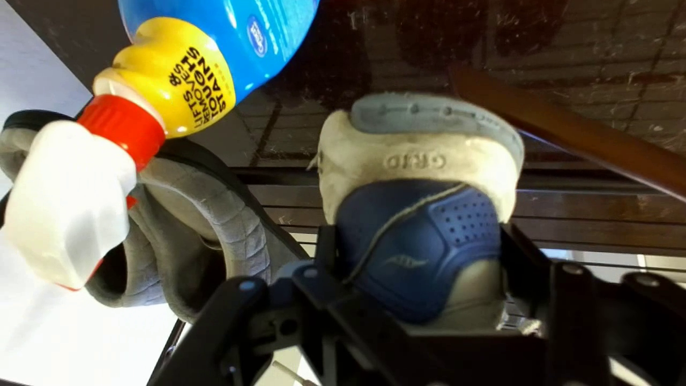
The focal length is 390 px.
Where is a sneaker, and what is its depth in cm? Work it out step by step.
Location: (420, 157)
Opposite edges: (323, 200), (498, 224)
Apparent span = sqrt((498 - 323)^2 + (224 - 200)^2) = 177 px
True span ≈ 6.5 cm
Depth = focal length * true span / apparent span = 390 * 6.5 / 177 = 14.3 cm
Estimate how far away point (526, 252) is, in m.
0.137
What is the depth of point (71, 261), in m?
0.165
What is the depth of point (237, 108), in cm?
47.5
